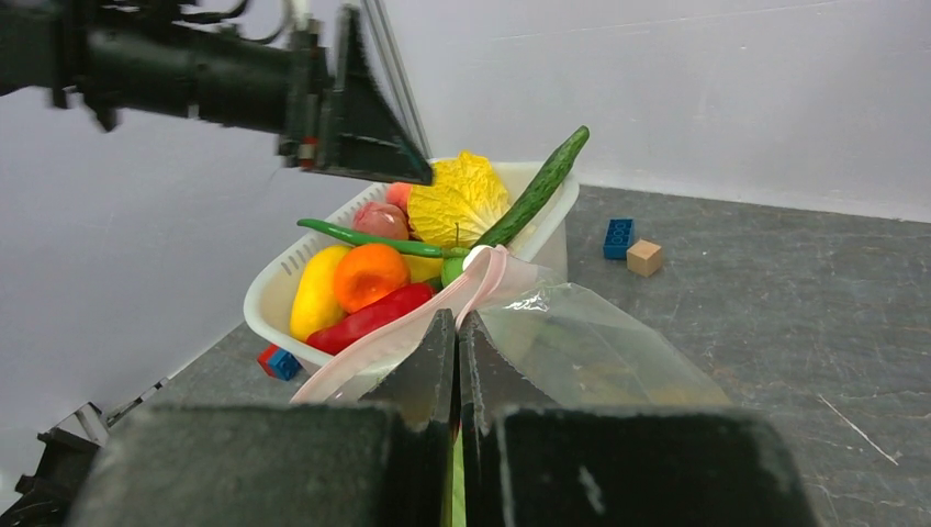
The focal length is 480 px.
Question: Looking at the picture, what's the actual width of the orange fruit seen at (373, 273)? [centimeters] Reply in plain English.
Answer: The breadth of the orange fruit seen at (373, 273) is about 8 centimeters.

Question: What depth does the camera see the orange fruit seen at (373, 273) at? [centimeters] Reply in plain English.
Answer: Looking through the camera, the orange fruit seen at (373, 273) is about 49 centimeters away.

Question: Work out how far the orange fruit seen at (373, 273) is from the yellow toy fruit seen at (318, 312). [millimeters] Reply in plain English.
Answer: distance from the orange fruit seen at (373, 273) to the yellow toy fruit seen at (318, 312) is roughly 81 millimeters

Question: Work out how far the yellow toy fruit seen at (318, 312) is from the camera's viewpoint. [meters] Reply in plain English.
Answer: In this image, the depth of the yellow toy fruit seen at (318, 312) is roughly 0.51 meters.

